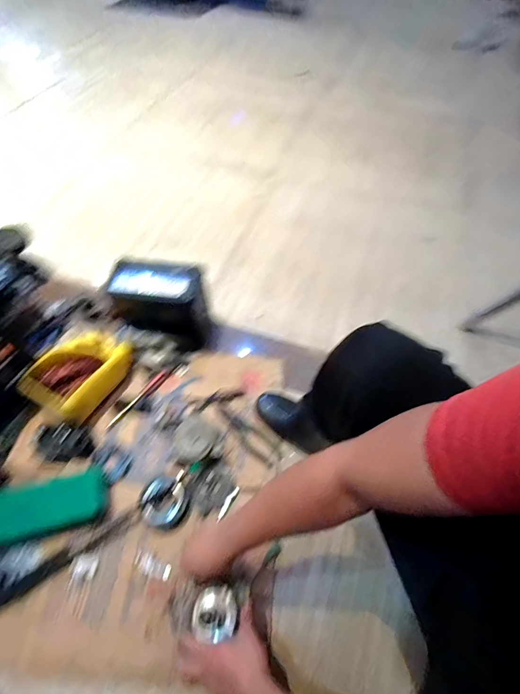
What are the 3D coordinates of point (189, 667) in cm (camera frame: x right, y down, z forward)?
(-10.6, 47.8, 48.1)

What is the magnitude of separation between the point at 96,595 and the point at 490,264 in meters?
1.851

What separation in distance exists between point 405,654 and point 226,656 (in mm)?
371

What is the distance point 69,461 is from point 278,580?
53.3 cm

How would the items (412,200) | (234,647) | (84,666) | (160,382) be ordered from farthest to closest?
(412,200) → (160,382) → (84,666) → (234,647)

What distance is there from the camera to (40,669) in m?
0.590

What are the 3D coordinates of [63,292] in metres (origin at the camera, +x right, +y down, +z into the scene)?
(-0.610, -0.167, 1.056)

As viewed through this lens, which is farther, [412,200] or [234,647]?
[412,200]

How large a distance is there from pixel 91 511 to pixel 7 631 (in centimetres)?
23.3

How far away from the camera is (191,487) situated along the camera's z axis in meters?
0.732

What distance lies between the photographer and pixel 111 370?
80.5 cm

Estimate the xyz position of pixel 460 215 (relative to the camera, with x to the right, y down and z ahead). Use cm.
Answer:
(89.2, -58.2, 151.6)

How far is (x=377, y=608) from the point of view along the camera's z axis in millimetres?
645

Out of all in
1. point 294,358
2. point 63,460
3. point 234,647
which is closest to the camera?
point 234,647

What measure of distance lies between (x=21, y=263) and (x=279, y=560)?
120.9 cm

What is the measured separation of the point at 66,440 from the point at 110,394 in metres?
0.144

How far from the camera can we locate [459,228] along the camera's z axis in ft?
5.077

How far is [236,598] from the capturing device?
53.3 centimetres

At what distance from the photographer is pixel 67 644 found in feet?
2.022

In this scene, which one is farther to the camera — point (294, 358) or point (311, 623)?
point (294, 358)

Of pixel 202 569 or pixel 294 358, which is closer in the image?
pixel 202 569

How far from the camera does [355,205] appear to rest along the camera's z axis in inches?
66.20

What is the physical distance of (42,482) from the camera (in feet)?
2.437
